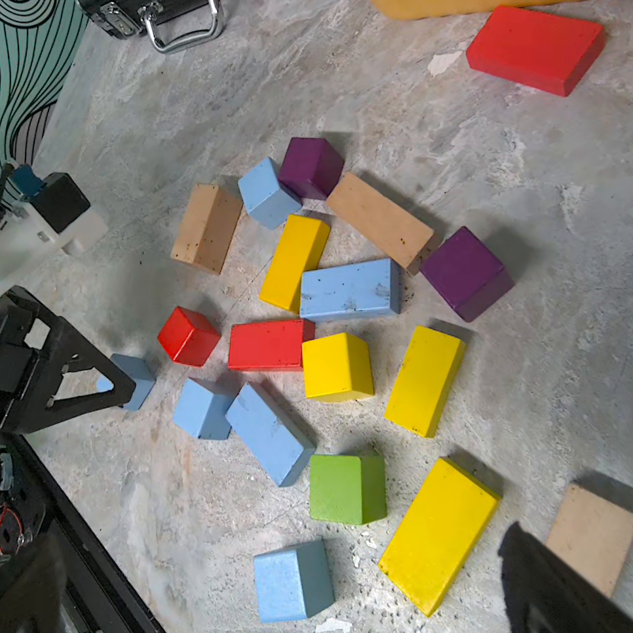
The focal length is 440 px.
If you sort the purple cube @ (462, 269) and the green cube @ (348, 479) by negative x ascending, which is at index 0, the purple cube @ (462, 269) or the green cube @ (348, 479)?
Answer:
The purple cube
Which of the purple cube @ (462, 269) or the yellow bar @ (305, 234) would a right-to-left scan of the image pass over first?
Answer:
The purple cube
